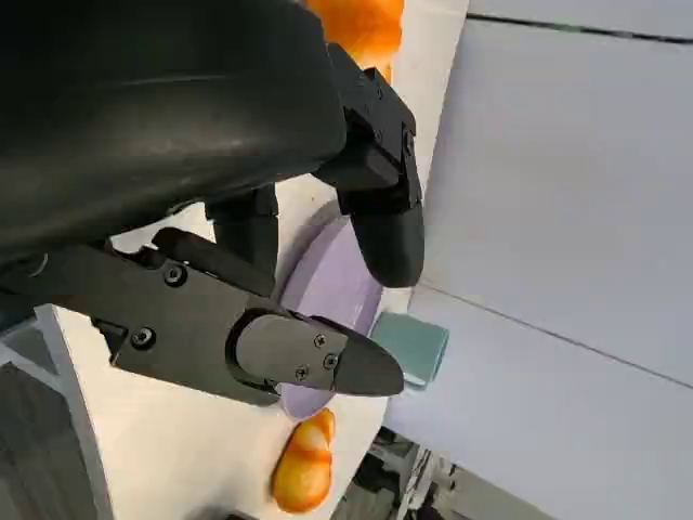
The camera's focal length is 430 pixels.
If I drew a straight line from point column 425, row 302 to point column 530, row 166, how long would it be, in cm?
28.9
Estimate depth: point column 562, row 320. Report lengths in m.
0.622
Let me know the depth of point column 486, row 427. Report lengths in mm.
773
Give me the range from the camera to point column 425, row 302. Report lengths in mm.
744
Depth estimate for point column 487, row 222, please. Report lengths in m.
0.628
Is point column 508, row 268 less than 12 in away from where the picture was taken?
No.
